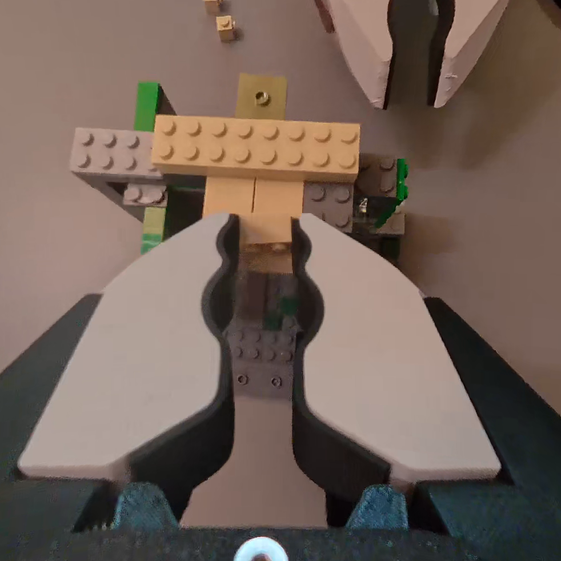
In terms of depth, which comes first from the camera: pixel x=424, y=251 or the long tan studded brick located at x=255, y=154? That would be the long tan studded brick located at x=255, y=154.
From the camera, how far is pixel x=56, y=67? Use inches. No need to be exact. Estimated at 10 inches.
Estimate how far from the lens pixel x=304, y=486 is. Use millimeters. Looks like 224 millimeters.
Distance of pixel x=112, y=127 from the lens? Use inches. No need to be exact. Close to 10 inches.
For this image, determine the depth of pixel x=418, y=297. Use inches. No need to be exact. Somewhere near 4 inches.
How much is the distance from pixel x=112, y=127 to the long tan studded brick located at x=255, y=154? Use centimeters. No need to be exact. Straight line: 14 centimeters.
